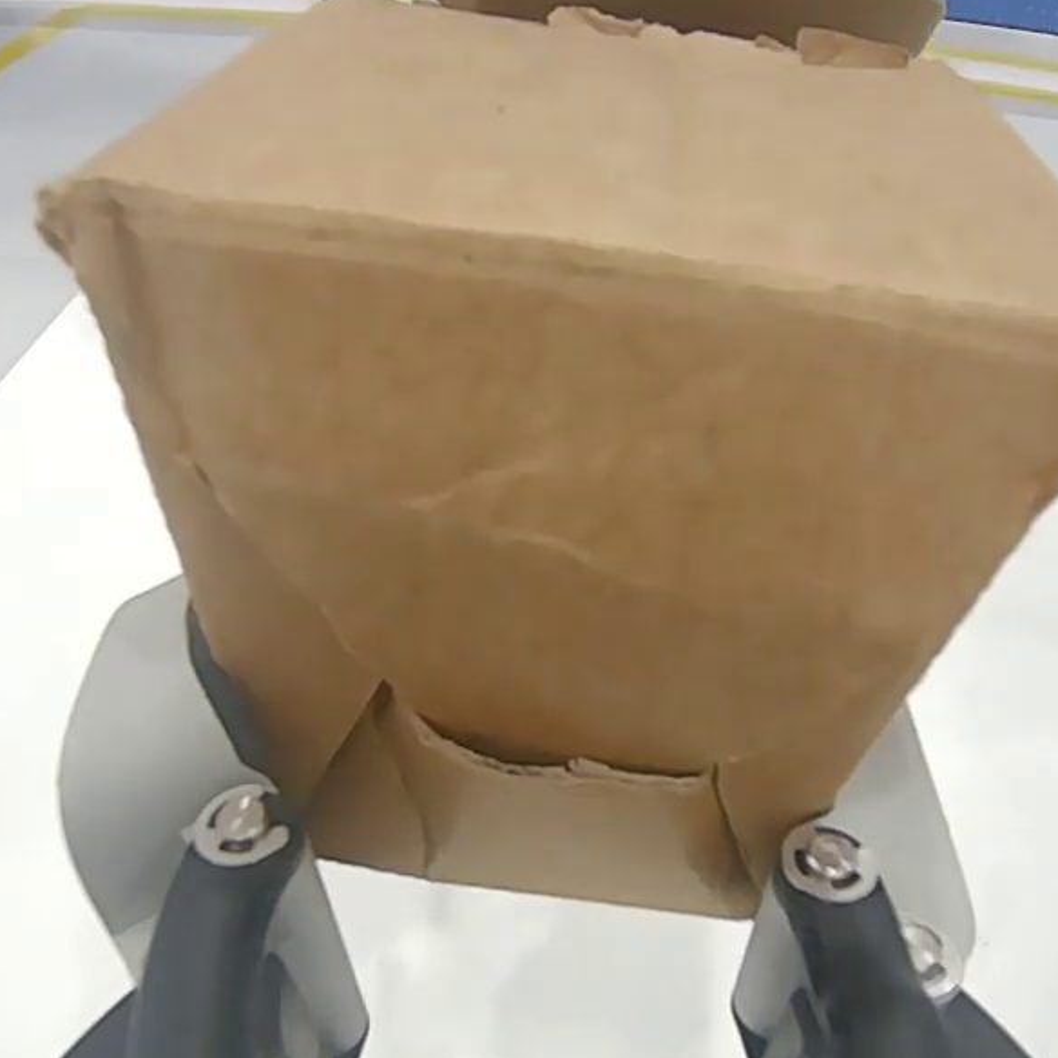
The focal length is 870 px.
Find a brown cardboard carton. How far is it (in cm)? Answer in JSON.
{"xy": [596, 395], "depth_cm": 6.2}
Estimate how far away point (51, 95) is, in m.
2.143
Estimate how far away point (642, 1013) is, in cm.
24.8
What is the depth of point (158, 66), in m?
2.281
